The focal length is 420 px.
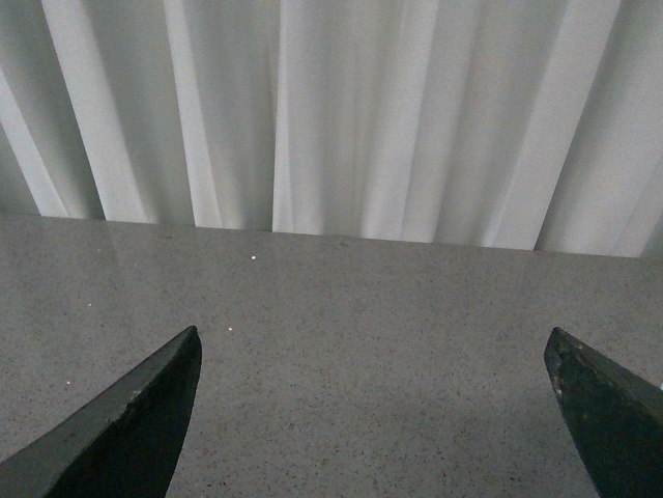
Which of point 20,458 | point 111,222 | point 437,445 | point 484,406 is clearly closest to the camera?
point 20,458

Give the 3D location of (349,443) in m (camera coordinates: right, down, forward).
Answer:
(0.017, 0.169, 0.371)

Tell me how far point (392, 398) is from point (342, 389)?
0.167 feet

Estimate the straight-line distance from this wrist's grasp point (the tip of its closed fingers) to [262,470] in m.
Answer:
0.300

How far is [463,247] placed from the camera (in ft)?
2.231

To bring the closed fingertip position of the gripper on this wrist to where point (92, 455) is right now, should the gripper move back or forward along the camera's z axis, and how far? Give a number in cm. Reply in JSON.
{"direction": "back", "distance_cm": 4.1}

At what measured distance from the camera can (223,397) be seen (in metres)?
0.408

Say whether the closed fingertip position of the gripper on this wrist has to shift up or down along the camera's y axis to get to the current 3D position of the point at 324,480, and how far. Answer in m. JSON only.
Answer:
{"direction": "down", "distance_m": 0.166}

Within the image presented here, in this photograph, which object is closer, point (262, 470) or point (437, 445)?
point (262, 470)

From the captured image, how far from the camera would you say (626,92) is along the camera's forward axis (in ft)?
1.743

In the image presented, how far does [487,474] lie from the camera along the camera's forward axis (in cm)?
34.9

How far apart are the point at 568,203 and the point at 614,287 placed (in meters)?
0.141

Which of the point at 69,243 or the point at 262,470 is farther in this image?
the point at 69,243

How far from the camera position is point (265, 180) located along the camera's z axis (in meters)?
0.676

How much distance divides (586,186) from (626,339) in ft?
0.775

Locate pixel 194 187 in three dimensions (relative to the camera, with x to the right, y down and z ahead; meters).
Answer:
(-0.219, -0.108, 0.659)

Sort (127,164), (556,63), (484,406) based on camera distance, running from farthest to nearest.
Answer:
(127,164)
(556,63)
(484,406)

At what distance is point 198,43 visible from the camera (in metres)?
0.519

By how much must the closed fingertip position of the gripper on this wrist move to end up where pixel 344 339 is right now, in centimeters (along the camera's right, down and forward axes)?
(0.7, 7.8, 38.3)

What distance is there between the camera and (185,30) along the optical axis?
0.503 meters

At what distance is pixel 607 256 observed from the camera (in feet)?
2.189

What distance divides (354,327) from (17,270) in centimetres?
48.7

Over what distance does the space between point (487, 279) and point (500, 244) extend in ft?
0.328

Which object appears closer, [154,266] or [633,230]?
[154,266]

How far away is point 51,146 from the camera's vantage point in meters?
0.643

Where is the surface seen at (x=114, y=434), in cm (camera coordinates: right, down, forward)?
(-3.5, 2.9, 6.5)

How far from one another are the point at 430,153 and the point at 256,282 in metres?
0.308
